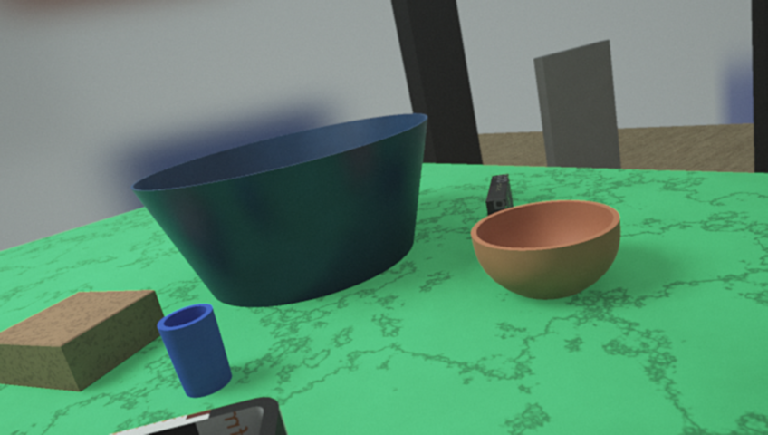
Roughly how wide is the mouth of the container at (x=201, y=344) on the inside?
0.024 m
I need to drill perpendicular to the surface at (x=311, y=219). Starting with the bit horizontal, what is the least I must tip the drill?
17 degrees
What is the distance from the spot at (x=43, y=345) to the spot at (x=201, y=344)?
0.121 m
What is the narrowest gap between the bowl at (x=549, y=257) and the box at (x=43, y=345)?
0.234 m
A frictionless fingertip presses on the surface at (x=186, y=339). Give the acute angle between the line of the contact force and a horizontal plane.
1 degree
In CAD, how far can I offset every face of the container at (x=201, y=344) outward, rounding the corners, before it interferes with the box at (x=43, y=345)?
0.076 m
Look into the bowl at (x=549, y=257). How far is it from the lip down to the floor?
0.037 m
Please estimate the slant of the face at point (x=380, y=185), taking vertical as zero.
17 degrees
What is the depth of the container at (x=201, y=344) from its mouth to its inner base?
0.037 m
